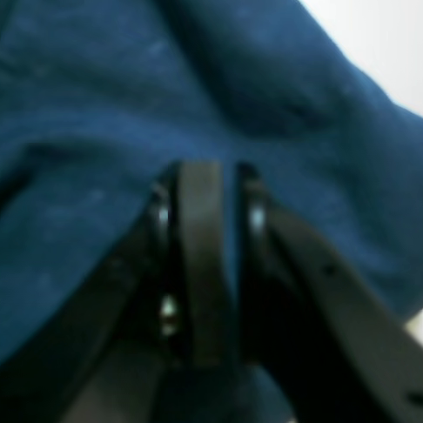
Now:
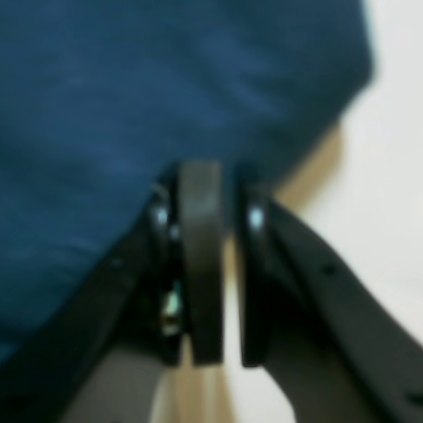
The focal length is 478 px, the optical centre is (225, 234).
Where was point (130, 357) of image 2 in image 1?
on the gripper
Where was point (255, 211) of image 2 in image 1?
on the gripper
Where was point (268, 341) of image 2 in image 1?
on the gripper
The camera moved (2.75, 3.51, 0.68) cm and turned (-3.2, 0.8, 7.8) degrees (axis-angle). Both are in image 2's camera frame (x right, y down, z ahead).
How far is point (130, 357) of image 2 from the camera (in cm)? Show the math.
Same point in image 1: it moves with the camera, so can't triangulate
Estimated depth ≈ 8.1 cm
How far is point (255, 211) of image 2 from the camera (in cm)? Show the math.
Same point in image 1: it moves with the camera, so can't triangulate
Estimated depth ≈ 9.5 cm
